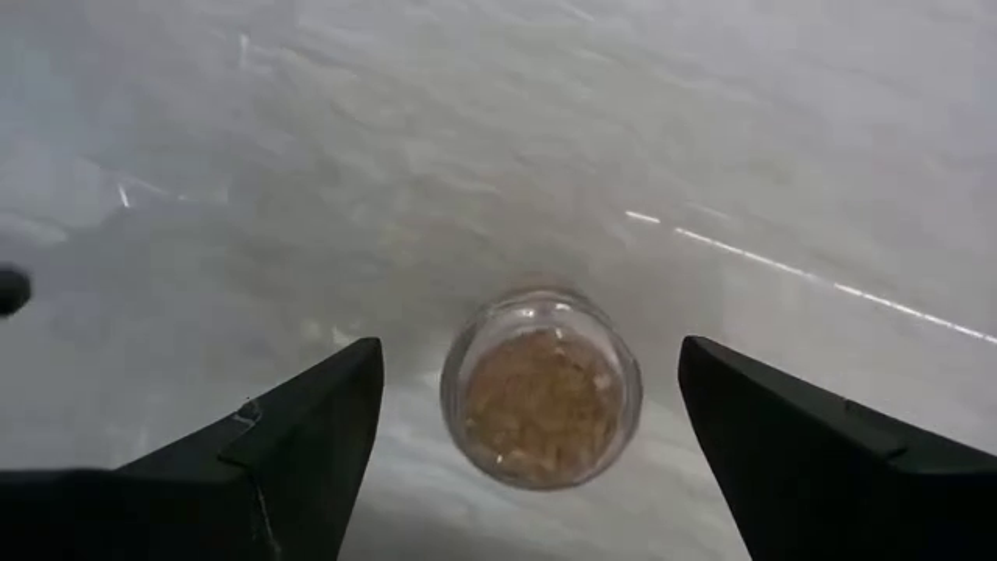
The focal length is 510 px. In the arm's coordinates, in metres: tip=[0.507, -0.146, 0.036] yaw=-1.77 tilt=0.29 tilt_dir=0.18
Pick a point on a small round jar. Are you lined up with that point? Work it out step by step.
Small round jar: pixel (542, 401)
Spot straight below the gripper: (546, 358)
Gap right in the picture ≈ -0.001 m
Gap up in the picture ≈ -0.009 m
Picture right, in the arm's axes = (cos(yaw), sin(yaw)) = (cos(-1.77), sin(-1.77)) = (-0.198, -0.980)
Picture up, in the arm's axes = (-sin(yaw), cos(yaw)) = (0.980, -0.198)
Move = gap right × picture right + gap up × picture up = -0.001 × (-0.198, -0.980) + (-0.009) × (0.980, -0.198) = (-0.009, 0.003) m
New position = tip + move = (0.507, -0.146) + (-0.009, 0.003) = (0.498, -0.143) m
Distance to move = √((-0.009)² + 0.003²) = 0.009 m
Lined up (within 0.02 m)? 0.009 < 0.02, so yes
